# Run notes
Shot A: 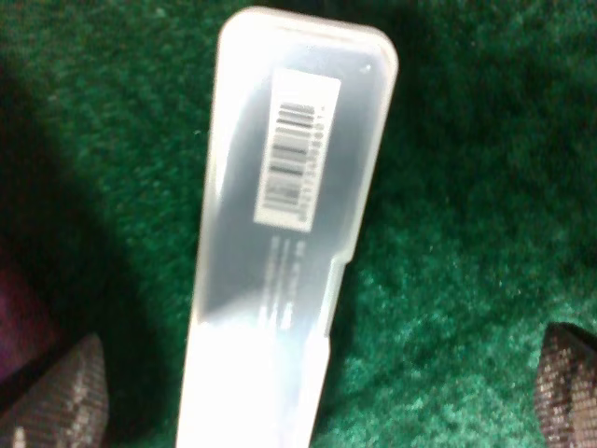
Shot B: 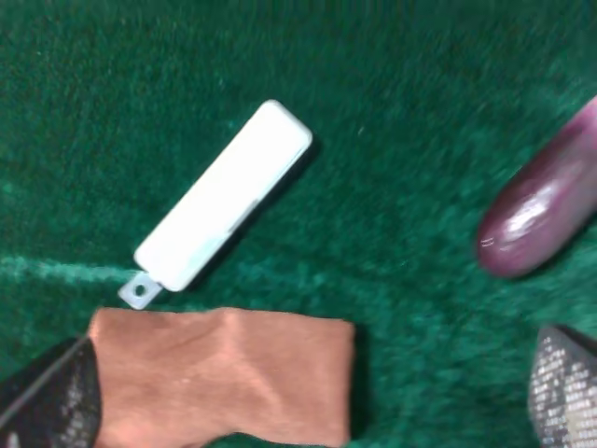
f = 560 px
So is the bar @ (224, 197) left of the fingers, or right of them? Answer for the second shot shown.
left

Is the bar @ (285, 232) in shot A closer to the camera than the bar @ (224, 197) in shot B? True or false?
true

